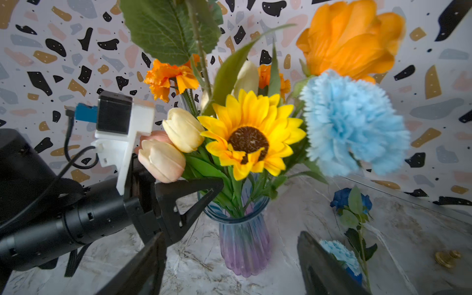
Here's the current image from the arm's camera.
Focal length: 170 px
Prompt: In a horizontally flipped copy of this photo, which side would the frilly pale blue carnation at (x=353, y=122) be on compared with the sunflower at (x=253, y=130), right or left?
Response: left

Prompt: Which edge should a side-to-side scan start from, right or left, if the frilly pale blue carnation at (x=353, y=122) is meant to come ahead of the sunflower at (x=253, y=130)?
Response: right

